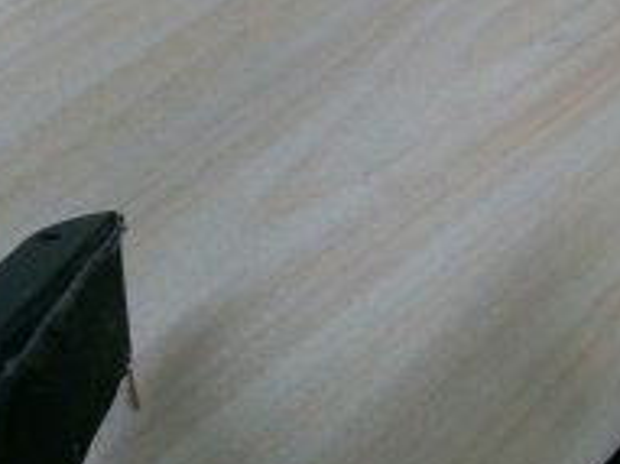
What's the z-distance of the spot at (108, 163) from the camera in metres?
Answer:
0.131 m
Kindly provide the distance between the spot at (319, 167) and the spot at (160, 173). (Unit: metres)
Answer:
0.029 m
So how far away from us is the spot at (563, 82) in this picture in metres?
Answer:
0.135 m
What's the distance from my viewpoint to the spot at (118, 371) in metres?
Answer:
0.102 m
